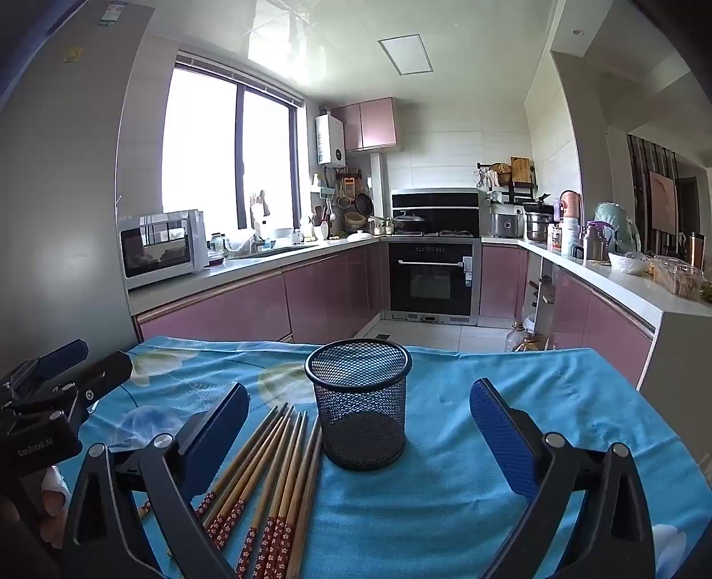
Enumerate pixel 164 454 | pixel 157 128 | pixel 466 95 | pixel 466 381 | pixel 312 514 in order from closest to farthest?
pixel 164 454 → pixel 312 514 → pixel 466 381 → pixel 157 128 → pixel 466 95

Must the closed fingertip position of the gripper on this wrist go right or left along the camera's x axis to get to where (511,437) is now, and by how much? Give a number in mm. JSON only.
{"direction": "right", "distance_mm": 48}

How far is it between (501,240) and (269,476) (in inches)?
91.16

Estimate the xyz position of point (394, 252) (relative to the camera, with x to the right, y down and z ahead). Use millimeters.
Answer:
(328, -501, 2400)

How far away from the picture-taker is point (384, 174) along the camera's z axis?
107.11 inches

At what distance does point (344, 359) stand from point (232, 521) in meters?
0.184

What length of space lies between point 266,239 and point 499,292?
6.308ft

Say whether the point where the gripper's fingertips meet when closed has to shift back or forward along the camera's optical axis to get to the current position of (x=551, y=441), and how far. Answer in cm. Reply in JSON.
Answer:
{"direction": "back", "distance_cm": 7.2}

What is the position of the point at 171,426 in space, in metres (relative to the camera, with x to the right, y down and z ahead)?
(-0.231, 0.148, 0.260)

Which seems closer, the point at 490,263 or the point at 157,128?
the point at 157,128

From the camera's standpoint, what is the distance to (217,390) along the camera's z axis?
34.2 centimetres

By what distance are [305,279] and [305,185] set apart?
1.364m

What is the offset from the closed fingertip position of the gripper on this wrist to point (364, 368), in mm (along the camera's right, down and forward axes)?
(6, 19, 120)

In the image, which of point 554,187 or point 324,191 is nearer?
point 554,187

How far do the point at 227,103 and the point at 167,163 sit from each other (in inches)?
28.79

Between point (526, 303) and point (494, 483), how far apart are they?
1980mm

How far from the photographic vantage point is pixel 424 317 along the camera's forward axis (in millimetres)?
2491

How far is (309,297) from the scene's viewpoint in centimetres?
145.8

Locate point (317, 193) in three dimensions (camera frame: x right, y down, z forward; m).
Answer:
(-0.370, -1.066, 2.367)

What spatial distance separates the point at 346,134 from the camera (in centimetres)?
247.7

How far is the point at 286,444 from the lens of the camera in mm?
251

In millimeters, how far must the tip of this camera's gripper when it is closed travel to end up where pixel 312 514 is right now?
139

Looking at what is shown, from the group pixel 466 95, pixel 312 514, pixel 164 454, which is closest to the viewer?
pixel 164 454

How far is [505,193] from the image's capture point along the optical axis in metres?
2.272

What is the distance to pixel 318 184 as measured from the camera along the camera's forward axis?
2330 millimetres

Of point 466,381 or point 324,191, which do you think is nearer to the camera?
point 466,381

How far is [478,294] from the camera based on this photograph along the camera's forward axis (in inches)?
87.25
